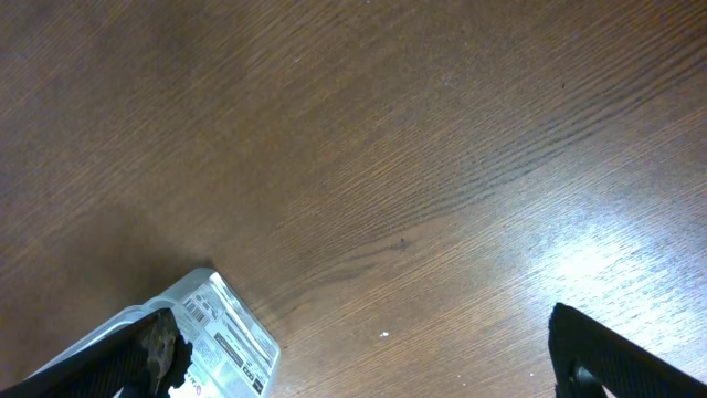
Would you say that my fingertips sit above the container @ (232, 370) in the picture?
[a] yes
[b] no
[a] yes
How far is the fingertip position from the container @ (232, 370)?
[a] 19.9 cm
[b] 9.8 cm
[a] 19.9 cm
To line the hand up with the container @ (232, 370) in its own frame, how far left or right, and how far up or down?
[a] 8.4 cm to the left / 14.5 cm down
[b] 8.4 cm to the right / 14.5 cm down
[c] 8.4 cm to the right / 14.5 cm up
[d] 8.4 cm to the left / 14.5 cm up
[a] 8.4 cm to the left / 14.5 cm down
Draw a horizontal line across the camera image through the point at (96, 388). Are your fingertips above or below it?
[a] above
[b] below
[a] above
